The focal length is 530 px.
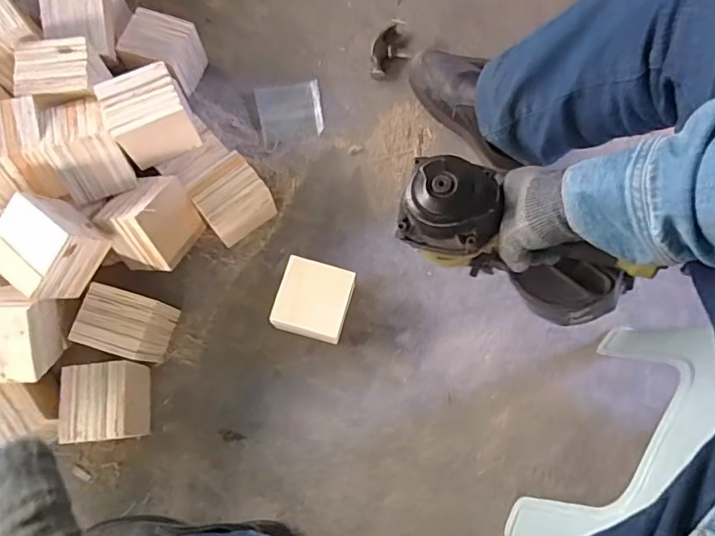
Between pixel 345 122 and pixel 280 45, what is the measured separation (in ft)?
0.586

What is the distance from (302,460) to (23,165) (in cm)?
52.5

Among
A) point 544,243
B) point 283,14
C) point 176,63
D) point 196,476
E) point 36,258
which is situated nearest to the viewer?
point 544,243

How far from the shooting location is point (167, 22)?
0.796 meters

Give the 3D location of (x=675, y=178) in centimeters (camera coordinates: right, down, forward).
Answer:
(22.4, -6.4, 37.3)

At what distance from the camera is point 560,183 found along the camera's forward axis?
47.0cm

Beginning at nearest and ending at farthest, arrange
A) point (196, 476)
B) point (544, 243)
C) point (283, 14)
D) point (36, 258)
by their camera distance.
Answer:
point (544, 243)
point (36, 258)
point (196, 476)
point (283, 14)

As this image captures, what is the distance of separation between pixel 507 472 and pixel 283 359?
13.72 inches

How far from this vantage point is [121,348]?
68.2 centimetres

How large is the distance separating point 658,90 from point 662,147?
0.437 feet

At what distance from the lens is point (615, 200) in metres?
0.426

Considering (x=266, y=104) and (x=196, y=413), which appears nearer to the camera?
(x=196, y=413)

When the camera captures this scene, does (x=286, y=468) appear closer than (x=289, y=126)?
Yes

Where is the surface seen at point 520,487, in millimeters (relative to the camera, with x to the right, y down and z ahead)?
(221, 298, 718)

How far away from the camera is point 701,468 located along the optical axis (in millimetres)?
367

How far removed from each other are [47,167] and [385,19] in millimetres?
581

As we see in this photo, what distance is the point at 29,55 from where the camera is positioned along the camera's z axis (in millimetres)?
686

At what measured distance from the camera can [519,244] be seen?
501 mm

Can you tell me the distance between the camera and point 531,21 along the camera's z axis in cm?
90.2

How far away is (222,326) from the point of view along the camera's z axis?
76.7 cm

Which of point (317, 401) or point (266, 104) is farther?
point (266, 104)

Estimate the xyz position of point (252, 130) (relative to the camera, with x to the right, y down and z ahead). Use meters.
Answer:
(-0.171, -0.223, 0.859)

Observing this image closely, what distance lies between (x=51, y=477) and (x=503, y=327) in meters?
0.656
